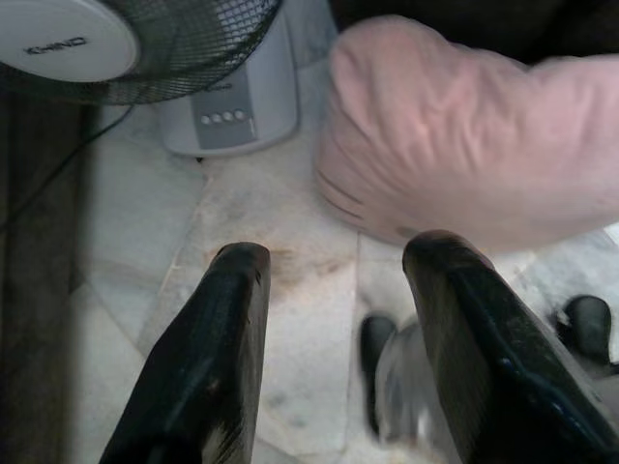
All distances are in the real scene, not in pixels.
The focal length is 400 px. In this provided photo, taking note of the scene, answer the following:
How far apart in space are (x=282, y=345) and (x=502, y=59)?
527 mm

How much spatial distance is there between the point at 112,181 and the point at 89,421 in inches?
17.33

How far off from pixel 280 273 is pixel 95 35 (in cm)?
48.3

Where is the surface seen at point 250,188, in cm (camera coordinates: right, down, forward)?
(-11.0, -7.4, 70.3)

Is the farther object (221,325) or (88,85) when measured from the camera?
(88,85)

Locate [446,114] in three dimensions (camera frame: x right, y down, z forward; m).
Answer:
(0.110, -0.095, 0.321)

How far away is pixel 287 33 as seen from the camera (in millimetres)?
634

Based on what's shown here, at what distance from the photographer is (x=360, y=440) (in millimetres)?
626

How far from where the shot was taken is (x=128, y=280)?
0.73 m

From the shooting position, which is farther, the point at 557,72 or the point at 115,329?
the point at 115,329

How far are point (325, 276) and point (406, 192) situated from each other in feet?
0.98

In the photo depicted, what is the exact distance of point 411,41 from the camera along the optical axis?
0.30m

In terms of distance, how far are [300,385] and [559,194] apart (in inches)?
19.00

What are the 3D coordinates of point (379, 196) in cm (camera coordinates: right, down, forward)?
(7.6, -3.8, 44.1)

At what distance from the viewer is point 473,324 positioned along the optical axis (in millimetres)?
64

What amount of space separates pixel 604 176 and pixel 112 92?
0.43m

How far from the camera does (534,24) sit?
0.32m

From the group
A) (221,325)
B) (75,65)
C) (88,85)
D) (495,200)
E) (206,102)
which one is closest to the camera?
(221,325)

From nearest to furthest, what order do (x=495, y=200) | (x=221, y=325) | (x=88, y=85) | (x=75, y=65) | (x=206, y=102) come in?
(x=221, y=325), (x=75, y=65), (x=88, y=85), (x=495, y=200), (x=206, y=102)

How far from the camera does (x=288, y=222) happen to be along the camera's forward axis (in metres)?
0.69

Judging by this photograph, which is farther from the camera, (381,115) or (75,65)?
(381,115)

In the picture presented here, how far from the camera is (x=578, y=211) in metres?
0.38

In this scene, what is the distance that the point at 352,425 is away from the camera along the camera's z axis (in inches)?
24.80
